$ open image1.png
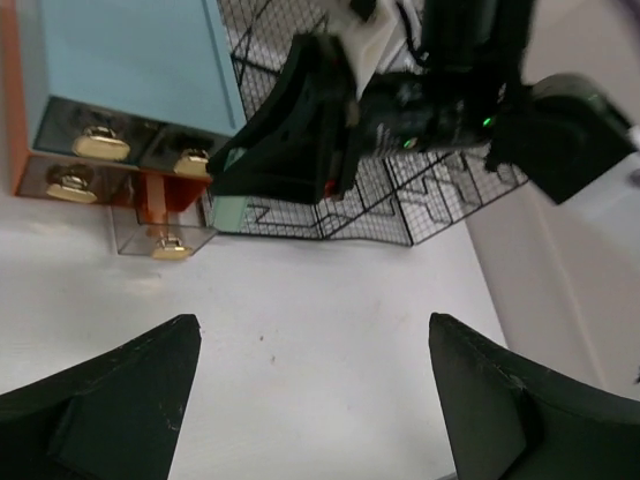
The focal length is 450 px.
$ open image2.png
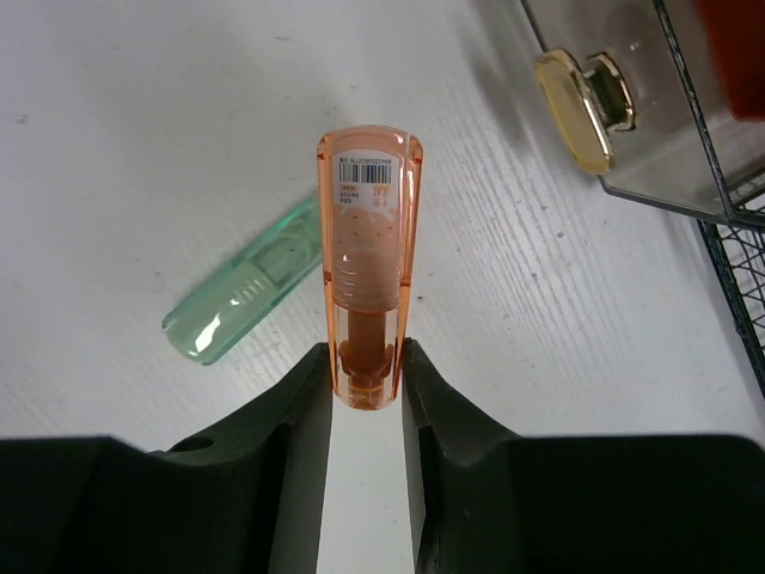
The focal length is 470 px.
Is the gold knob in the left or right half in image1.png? left
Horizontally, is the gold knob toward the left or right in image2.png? right
